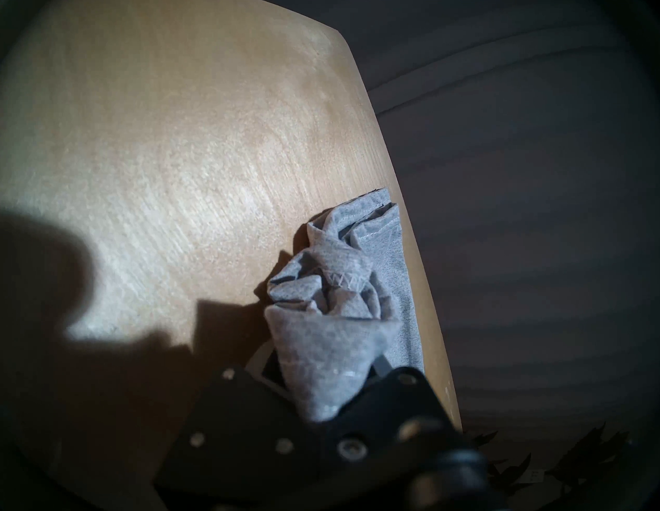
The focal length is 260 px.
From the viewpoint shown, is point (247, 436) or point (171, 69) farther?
point (171, 69)

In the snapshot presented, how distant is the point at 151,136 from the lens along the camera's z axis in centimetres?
7.8

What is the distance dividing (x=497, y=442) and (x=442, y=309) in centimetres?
98.1

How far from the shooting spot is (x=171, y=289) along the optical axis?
0.079m

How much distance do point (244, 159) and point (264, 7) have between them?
12.0cm

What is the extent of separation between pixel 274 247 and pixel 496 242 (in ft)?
2.776

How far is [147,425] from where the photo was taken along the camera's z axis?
0.212 feet

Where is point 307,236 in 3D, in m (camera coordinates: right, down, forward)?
(-0.012, -0.010, 0.141)

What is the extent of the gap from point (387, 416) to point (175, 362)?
0.067 m

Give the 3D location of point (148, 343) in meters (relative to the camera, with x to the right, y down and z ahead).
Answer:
(-0.056, 0.027, 0.071)

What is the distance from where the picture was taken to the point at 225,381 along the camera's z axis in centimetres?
7.3

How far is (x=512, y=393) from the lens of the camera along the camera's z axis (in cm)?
100.9

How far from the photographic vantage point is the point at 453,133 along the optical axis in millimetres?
663

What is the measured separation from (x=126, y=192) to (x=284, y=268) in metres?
0.067

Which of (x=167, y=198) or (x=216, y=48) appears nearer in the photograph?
(x=167, y=198)

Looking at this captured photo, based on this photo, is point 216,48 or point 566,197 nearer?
point 216,48

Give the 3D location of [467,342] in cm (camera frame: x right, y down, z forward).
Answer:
(55.9, 35.5, 99.1)

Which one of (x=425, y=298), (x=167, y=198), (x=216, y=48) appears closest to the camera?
(x=167, y=198)

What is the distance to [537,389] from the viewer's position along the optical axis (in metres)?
0.939

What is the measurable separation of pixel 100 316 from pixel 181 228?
38mm

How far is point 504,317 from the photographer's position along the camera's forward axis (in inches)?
34.10

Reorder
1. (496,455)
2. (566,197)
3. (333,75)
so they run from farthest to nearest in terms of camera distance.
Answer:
(496,455), (566,197), (333,75)

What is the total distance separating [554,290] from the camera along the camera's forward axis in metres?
0.740
